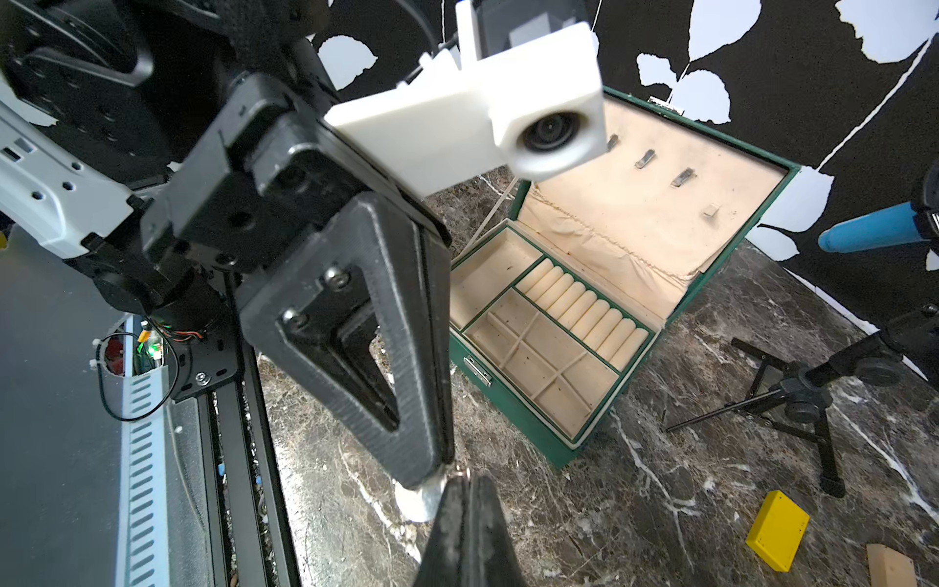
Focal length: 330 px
How far off is the lid from whoever took this picture? Reply in plain English.
=> Around 33.3cm.
How far off is the yellow block at 777,530 from whoever took this picture? Reply in plain English.
=> Around 30.3cm.
Longest visible extent of the yellow block at 777,530? Reply in plain English.
=> Around 6.2cm long.
